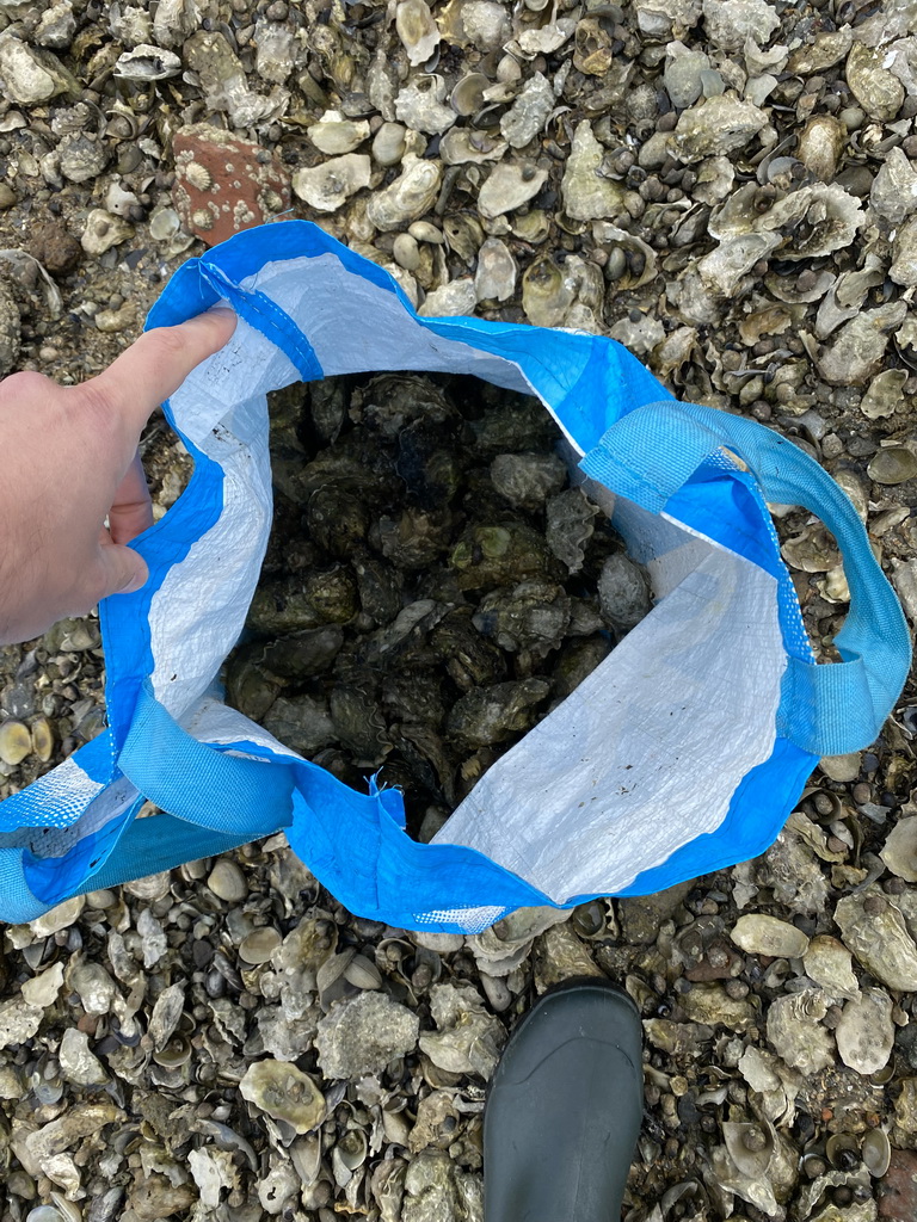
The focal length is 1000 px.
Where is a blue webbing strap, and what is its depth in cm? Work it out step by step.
Position in the image: (203, 772)
Edge pixels: (128, 735), (285, 825)
Apparent span = √((285 - 128)² + (825 - 735)²) = 181 px
Physical span ≈ 10.8 cm
Depth = focal length × physical span / apparent span = 1000 × 10.8 / 181 = 59.7 cm
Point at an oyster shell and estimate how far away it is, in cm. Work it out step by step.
Position in the image: (364, 1035)
Edge pixels: (318, 1056), (416, 1014)
Apparent span = √((416 - 318)² + (1056 - 1014)²) = 107 px
Physical span ≈ 8.1 cm
Depth = focal length × physical span / apparent span = 1000 × 8.1 / 107 = 75.7 cm
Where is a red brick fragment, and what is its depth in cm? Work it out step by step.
Position in the image: (225, 184)
Edge pixels: (172, 152), (282, 211)
Apparent span = √((282 - 172)² + (211 - 152)²) = 125 px
Physical span ≈ 10.5 cm
Depth = focal length × physical span / apparent span = 1000 × 10.5 / 125 = 84.0 cm
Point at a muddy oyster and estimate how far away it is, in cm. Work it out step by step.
Position in the image: (284, 1093)
Edge pixels: (247, 1071), (322, 1118)
Apparent span = √((322 - 247)² + (1118 - 1071)²) = 89 px
Physical span ≈ 6.8 cm
Depth = focal length × physical span / apparent span = 1000 × 6.8 / 89 = 76.4 cm
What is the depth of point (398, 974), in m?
0.79
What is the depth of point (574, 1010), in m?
0.77
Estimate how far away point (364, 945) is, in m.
0.80
